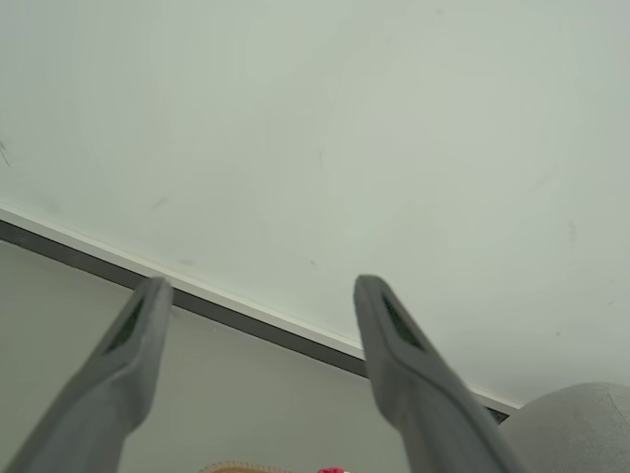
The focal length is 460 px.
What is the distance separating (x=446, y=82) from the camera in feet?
2.185

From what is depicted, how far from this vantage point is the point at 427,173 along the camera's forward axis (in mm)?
730

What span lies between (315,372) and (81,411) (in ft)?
2.735

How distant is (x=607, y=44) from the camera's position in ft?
2.139

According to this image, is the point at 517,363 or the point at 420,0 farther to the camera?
the point at 517,363

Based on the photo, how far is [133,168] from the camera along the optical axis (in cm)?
70.1

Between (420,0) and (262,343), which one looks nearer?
(420,0)

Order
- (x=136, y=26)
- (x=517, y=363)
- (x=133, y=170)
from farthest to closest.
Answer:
(x=517, y=363)
(x=133, y=170)
(x=136, y=26)

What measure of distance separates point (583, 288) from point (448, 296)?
0.228m

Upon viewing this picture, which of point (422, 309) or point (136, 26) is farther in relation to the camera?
point (422, 309)

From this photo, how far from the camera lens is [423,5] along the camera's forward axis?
0.618 m

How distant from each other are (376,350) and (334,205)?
66.4cm

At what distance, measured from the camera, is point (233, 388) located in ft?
2.436

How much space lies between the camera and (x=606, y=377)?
960mm

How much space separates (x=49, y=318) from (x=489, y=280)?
73.6 centimetres

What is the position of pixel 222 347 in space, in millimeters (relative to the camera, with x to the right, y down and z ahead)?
(-163, 200, 805)

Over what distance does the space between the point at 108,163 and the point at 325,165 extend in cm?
34.3

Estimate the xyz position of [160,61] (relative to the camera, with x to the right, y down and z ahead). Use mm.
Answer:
(-216, -247, 629)

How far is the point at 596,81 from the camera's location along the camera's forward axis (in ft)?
2.215

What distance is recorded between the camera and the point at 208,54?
0.630 m

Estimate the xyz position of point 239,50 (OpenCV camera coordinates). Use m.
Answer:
(-0.103, -0.257, 0.630)

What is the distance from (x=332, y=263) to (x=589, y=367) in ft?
1.847

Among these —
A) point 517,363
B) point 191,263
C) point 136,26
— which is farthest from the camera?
point 517,363
